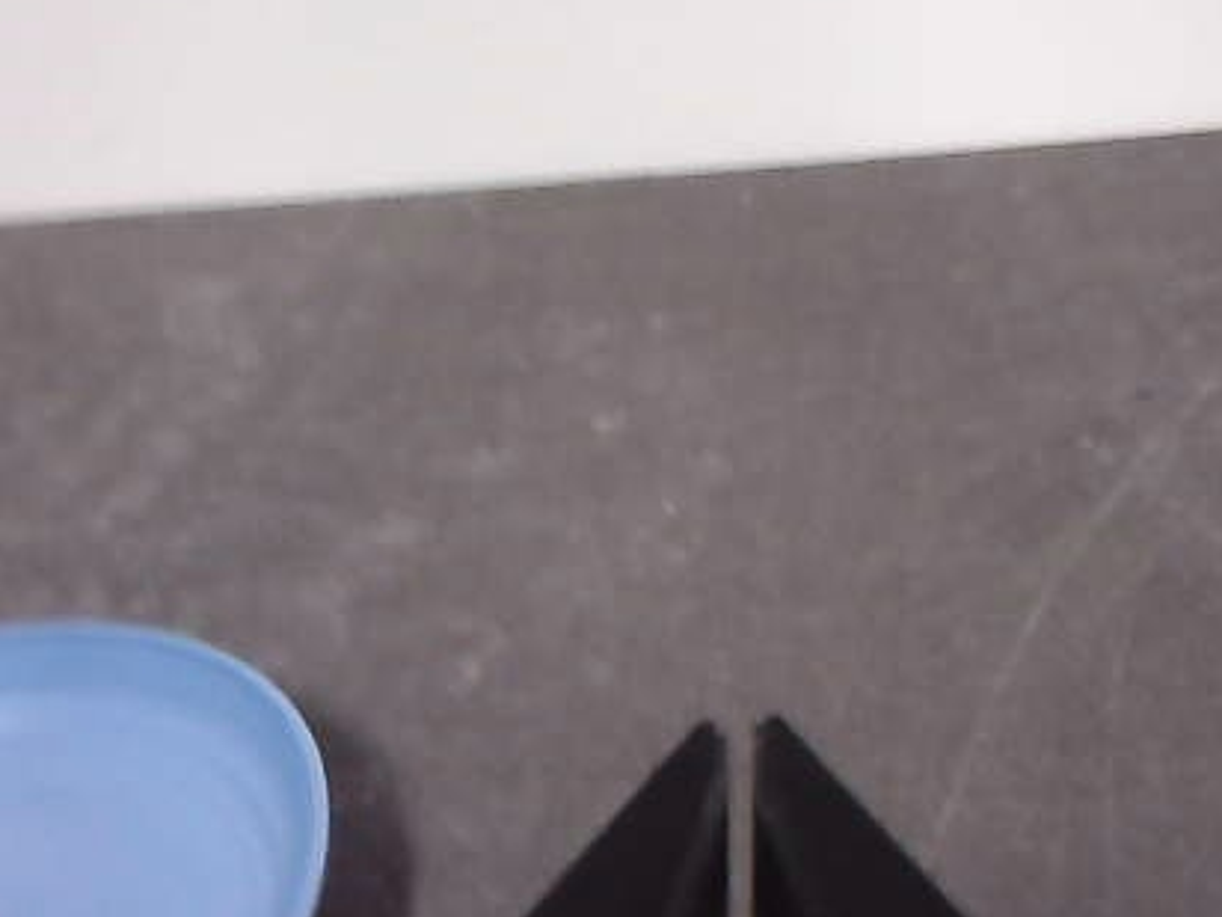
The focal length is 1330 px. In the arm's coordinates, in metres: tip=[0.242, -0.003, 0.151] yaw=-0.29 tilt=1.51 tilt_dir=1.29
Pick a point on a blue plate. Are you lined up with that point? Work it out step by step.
Blue plate: pixel (13, 882)
Spot straight below the gripper: below the image
Error right in the image ~ -0.175 m
Error up in the image ~ 0.128 m
Image right, in the arm's axes = (cos(yaw), sin(yaw)) = (cos(-0.29), sin(-0.29)) = (0.958, -0.286)
Image up, in the arm's axes = (-sin(yaw), cos(yaw)) = (0.286, 0.958)
Move = error right * image right + error up * image up = -0.175 * (0.958, -0.286) + 0.128 * (0.286, 0.958) = (-0.131, 0.173) m
Goal = tip + move = (0.242, -0.003) + (-0.131, 0.173) = (0.111, 0.170) m
Distance to move = sqrt((-0.131)**2 + 0.173**2) = 0.217 m
Lined up (within 0.02 m)? 0.217 >= 0.02, so no
